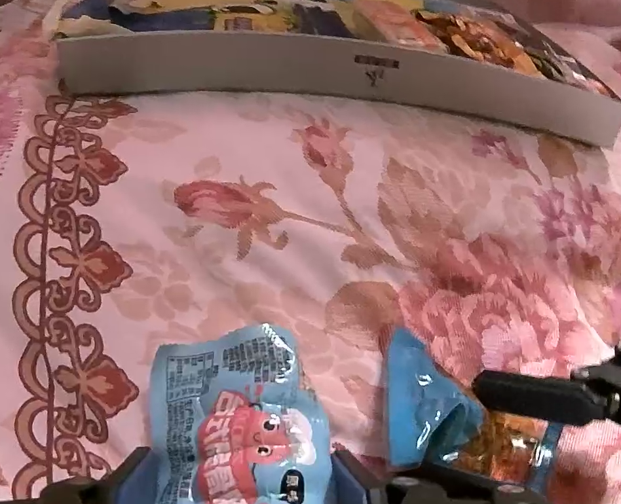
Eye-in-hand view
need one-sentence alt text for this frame Black gripper fingers near shiny snack packets on a pink flowered cloth, with a shallow box of colourful items behind.
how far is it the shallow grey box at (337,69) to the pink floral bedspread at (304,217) The Euclidean distance from the shallow grey box at (337,69) to the pink floral bedspread at (304,217) measures 8.9cm.
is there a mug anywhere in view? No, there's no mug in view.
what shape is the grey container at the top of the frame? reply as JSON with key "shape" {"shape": "rectangular"}
